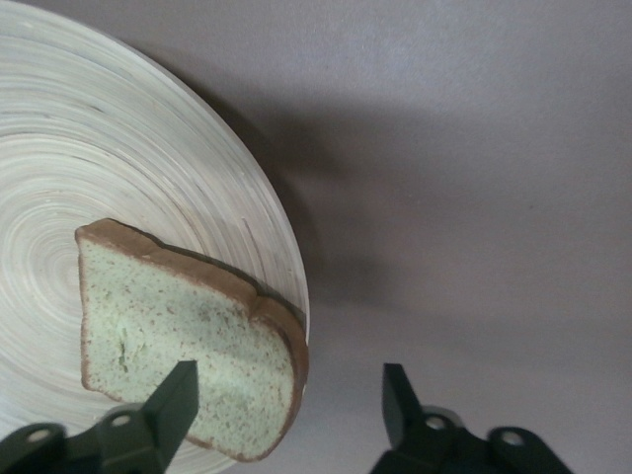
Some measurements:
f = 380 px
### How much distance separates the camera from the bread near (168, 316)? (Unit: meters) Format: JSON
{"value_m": 0.21}

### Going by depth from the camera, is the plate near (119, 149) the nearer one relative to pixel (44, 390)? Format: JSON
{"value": true}

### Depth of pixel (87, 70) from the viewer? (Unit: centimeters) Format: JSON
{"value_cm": 18}

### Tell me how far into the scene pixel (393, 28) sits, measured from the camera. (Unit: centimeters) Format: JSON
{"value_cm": 18}

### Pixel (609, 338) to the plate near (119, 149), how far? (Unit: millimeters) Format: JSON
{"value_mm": 309}

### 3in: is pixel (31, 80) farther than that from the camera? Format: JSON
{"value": true}

